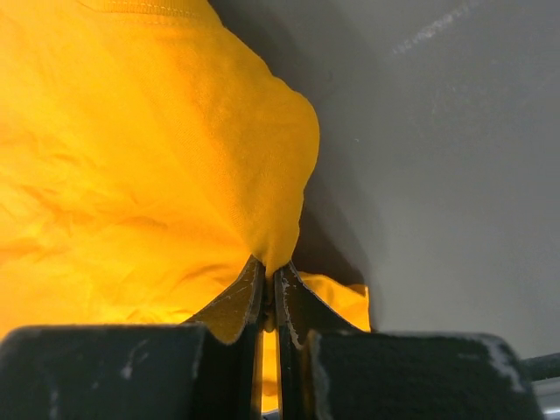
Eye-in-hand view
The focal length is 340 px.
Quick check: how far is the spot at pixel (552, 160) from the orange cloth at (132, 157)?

19 centimetres.

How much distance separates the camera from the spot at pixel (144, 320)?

21 centimetres.

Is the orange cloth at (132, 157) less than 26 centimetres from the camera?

Yes.

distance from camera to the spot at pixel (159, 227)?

18 centimetres.

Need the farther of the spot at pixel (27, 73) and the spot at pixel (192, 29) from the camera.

The spot at pixel (27, 73).

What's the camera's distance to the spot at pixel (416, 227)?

17 centimetres.

